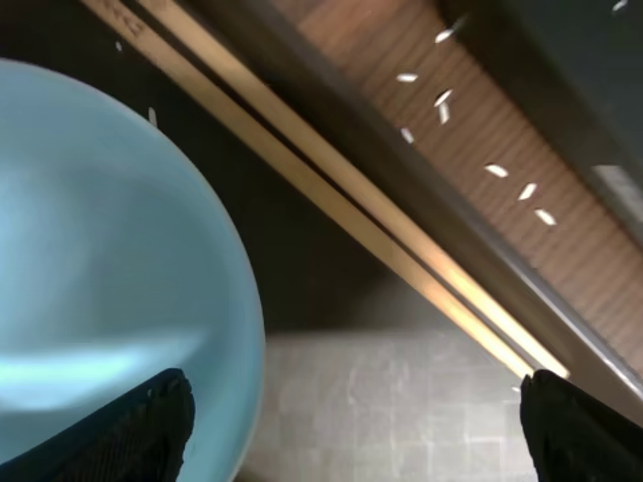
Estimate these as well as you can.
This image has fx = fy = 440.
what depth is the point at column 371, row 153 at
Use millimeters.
133
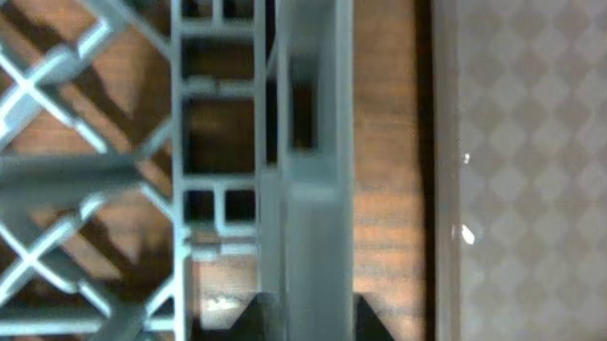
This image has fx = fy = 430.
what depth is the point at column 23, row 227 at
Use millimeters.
142
